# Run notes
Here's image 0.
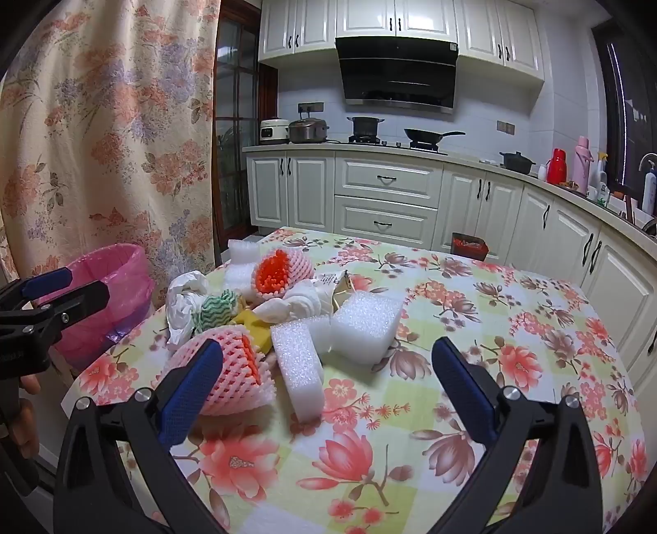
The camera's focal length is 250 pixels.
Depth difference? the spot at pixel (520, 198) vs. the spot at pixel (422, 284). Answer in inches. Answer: 34.0 in
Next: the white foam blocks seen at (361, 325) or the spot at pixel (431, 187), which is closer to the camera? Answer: the white foam blocks seen at (361, 325)
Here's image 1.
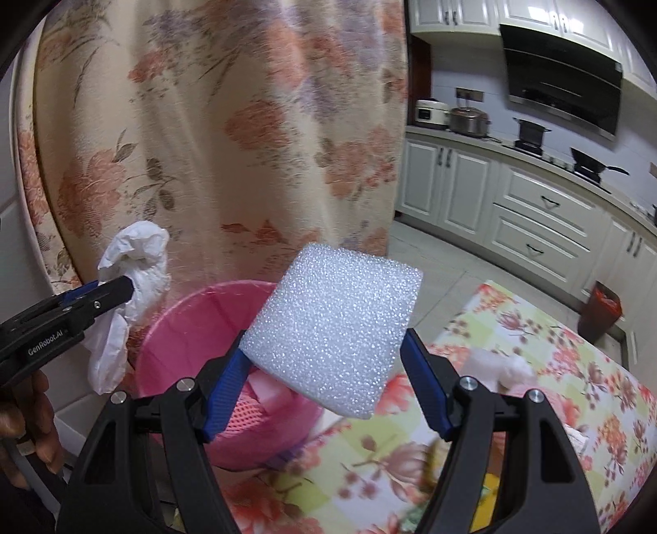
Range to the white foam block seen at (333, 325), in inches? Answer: 3.8 in
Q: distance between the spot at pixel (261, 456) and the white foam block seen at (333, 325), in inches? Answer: 7.7 in
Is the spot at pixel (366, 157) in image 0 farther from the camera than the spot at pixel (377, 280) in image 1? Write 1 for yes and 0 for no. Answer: 1
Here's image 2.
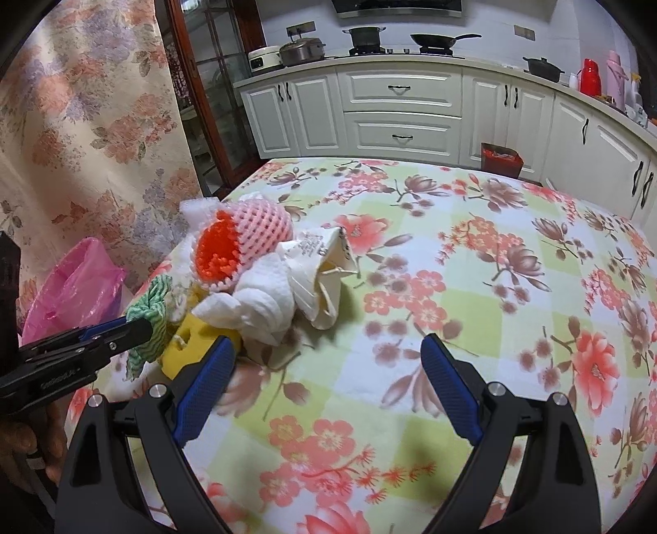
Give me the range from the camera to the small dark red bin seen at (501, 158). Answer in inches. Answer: 40.2 in
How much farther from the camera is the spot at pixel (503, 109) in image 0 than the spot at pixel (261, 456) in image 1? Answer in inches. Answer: 48.0 in
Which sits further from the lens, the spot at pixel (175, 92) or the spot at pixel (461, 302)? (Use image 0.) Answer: the spot at pixel (175, 92)
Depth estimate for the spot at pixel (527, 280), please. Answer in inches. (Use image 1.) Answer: 51.3 in
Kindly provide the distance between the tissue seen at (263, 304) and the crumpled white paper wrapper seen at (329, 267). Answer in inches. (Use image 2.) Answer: 2.1 in
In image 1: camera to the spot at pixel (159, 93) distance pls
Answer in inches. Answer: 7.7 in
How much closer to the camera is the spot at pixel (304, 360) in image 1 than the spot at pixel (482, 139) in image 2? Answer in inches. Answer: 41.8 in
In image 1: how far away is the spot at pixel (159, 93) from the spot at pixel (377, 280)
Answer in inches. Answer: 12.6 in
